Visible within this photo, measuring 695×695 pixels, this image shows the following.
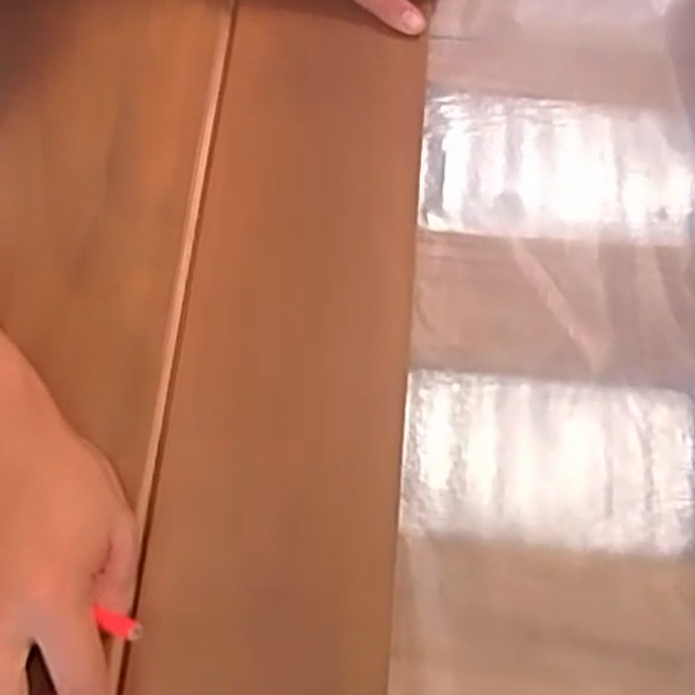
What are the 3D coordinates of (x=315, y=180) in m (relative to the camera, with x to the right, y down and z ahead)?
(-0.019, -0.097, 0.477)

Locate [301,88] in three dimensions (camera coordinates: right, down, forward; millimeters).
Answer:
(-28, -156, 491)

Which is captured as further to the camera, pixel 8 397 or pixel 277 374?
pixel 277 374

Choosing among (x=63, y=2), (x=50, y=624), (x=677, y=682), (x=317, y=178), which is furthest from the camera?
(x=63, y=2)

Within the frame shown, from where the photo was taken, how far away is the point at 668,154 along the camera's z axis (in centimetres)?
50.0

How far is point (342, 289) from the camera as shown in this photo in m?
0.467

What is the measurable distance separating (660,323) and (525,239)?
8.5cm

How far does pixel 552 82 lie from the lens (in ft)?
1.696

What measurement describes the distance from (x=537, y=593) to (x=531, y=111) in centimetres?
27.7

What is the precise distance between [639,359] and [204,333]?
0.773 ft

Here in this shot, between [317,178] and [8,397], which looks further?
[317,178]

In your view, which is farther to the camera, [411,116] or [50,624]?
[411,116]

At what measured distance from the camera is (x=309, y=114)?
1.597 ft

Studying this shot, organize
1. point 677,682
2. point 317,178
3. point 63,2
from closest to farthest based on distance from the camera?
point 677,682 → point 317,178 → point 63,2

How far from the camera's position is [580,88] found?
0.514 m

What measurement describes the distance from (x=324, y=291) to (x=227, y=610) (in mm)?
168

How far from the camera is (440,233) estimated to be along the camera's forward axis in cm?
49.0

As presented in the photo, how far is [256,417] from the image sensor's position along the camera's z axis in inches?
18.00

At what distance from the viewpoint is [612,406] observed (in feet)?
1.526

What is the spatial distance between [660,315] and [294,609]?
0.248m

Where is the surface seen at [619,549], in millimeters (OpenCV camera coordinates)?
(135, 97, 444)

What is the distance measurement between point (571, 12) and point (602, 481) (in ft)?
0.942

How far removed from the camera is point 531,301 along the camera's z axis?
47.2 cm
